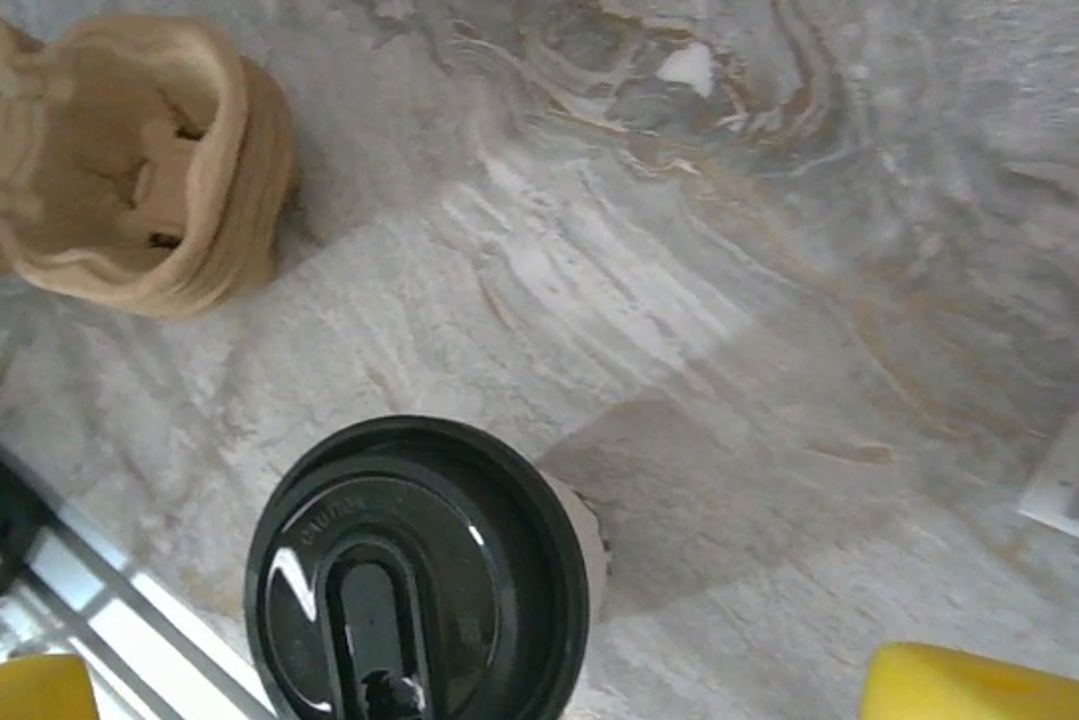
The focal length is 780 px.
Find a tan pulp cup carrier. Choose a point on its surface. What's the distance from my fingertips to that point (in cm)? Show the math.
Where the fingertips would meet: pixel (480, 686), depth ≈ 9.3 cm
Tan pulp cup carrier: pixel (112, 162), depth ≈ 32.1 cm
Forward = object depth − fingertip depth = 32.1 − 9.3 = 22.8 cm
Right of the fingertips ≈ -15.0 cm
Down from the fingertips ≈ -13.1 cm
Straight-line distance = √(forward² + right² + down²) = √(22.8² + (-15.0)² + (-13.1)²) = 30.3 cm
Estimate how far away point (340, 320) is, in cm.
32.8
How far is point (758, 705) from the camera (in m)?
0.255
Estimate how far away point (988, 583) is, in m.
0.236
